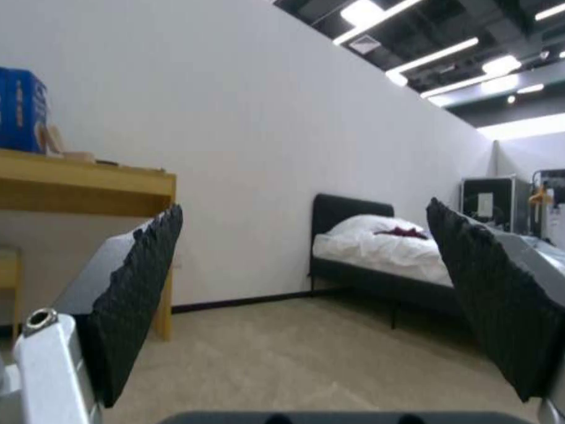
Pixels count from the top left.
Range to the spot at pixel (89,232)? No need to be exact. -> Approximately 1.9 m
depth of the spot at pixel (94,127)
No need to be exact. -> Approximately 1.9 m
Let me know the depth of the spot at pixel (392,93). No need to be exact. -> Approximately 3.7 m
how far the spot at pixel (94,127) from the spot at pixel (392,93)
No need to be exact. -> Approximately 3.2 m
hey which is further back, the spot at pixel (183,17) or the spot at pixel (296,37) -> The spot at pixel (296,37)
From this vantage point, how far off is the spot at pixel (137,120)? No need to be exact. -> Approximately 2.1 m
